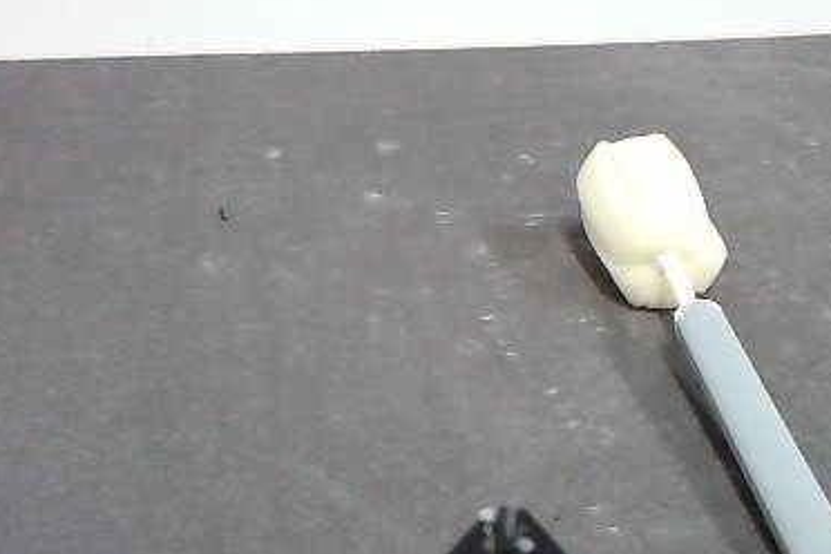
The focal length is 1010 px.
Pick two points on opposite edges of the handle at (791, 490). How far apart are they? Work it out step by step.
True size ≈ 1.9 cm
Endpoints: (761, 507), (814, 478)
Apparent size = √((814 - 761)² + (507 - 478)²) = 60 px
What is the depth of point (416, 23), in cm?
73.3
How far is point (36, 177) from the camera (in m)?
0.529
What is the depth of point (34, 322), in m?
0.408
